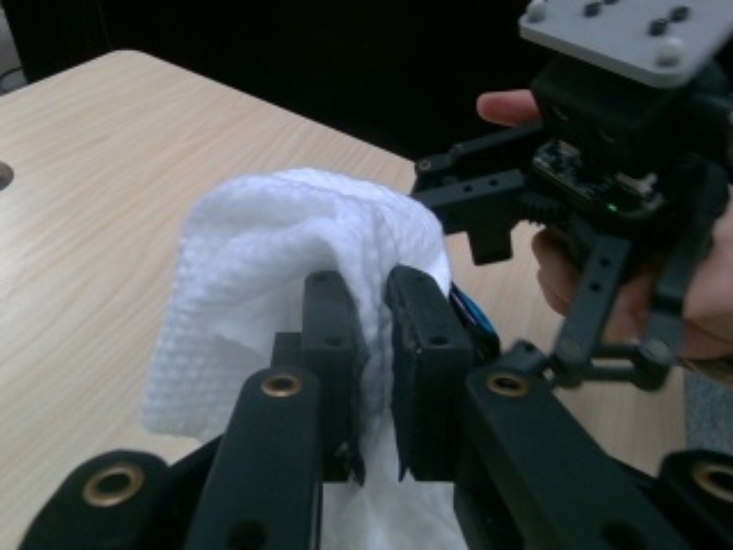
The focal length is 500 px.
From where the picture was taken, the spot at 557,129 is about 0.178 meters away.
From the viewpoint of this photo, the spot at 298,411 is 0.064 meters away.
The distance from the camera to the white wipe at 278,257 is 0.105 meters.
